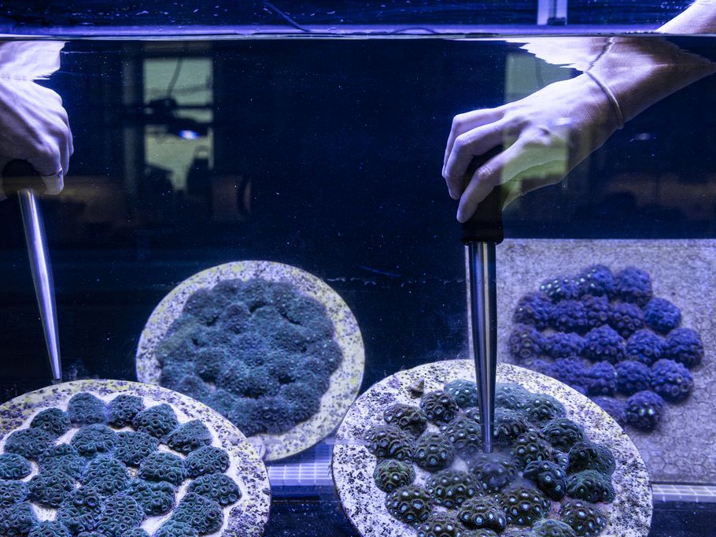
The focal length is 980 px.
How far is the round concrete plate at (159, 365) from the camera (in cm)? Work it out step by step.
Opposite edges: (168, 292), (349, 407)
Physical span: about 24.4 cm
Span in the image = sqrt((349 - 168)^2 + (407 - 292)^2) = 214 px
Distance = focal length * physical span / span in the image = 980 * 24.4 / 214 = 111.7 cm
